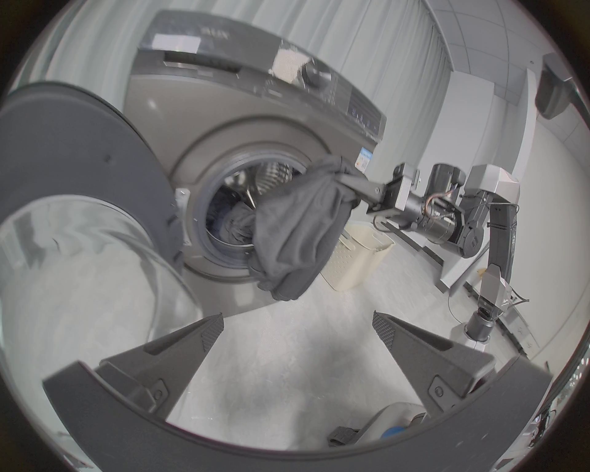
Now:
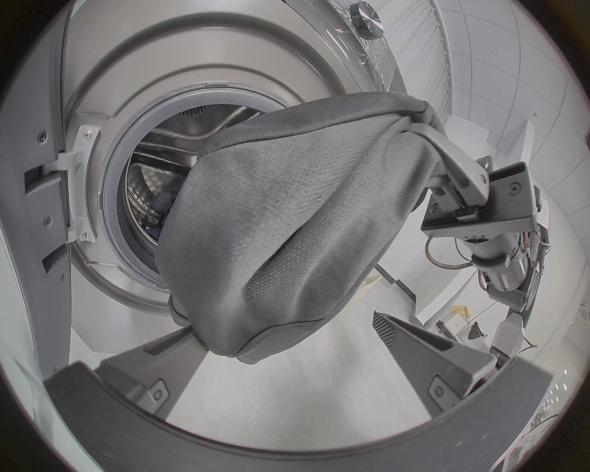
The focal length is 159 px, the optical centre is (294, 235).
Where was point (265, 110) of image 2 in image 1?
[270, 160]
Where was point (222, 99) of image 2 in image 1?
[248, 163]
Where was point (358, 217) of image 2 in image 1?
[309, 215]
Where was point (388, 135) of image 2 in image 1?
[317, 183]
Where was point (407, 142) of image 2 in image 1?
[326, 182]
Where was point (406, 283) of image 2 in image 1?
[433, 249]
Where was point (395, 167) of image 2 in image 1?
[320, 195]
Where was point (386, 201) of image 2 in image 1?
[320, 207]
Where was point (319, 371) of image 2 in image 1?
[345, 326]
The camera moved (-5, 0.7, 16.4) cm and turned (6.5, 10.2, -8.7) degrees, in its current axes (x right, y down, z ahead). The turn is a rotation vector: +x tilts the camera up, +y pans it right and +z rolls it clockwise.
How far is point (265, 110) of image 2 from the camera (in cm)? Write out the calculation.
In image 1: (270, 160)
Lens distortion: too large to triangulate
Depth ≈ 14.0 cm
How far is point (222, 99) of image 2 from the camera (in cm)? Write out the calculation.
In image 1: (248, 163)
Lens distortion: too large to triangulate
Depth ≈ 11.3 cm
